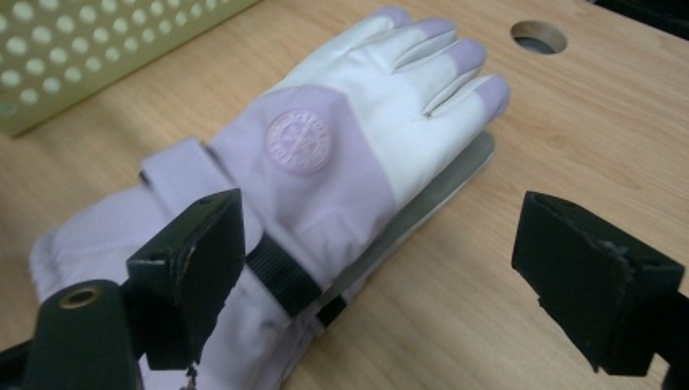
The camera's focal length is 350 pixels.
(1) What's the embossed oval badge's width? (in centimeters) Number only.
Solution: 2.8
